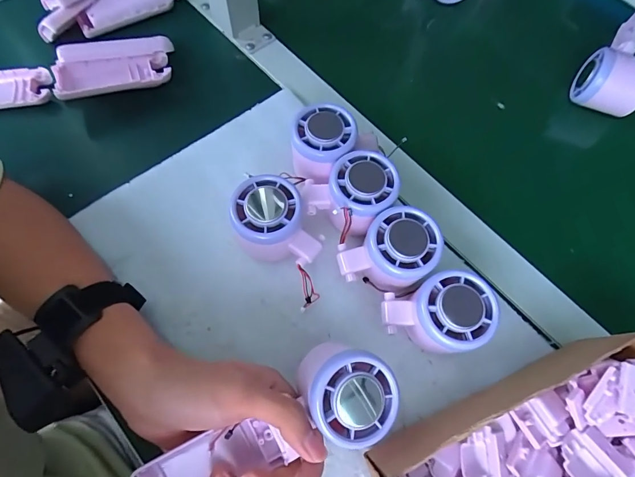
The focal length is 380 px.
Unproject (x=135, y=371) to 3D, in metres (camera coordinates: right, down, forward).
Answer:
(-0.112, 0.081, 0.231)

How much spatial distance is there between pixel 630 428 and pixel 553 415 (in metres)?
0.046

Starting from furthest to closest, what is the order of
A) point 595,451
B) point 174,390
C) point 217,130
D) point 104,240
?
point 217,130 > point 104,240 > point 595,451 > point 174,390

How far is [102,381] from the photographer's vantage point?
9.50 inches

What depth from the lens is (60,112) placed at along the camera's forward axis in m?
0.391

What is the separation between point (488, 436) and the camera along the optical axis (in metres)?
0.247

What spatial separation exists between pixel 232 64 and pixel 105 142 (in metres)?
0.158

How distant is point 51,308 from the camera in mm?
251

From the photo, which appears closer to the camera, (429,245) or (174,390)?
(174,390)

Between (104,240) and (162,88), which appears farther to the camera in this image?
(162,88)

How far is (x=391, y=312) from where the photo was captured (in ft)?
0.906

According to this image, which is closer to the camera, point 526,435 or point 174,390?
point 174,390

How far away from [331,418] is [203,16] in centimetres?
46.3

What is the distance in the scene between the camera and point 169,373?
22.8 cm

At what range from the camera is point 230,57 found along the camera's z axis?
16.35 inches

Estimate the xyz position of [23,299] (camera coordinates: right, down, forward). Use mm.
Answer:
(-201, 42, 256)

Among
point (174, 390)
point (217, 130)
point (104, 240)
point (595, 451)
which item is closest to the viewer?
point (174, 390)

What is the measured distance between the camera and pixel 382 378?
0.231 metres

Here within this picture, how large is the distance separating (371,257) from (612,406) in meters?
0.176

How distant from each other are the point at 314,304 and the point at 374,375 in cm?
9.1

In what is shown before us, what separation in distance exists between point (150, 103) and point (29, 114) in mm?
126

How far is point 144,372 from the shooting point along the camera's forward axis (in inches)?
9.02

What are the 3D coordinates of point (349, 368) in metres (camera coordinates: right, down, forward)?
(0.019, 0.078, 0.226)
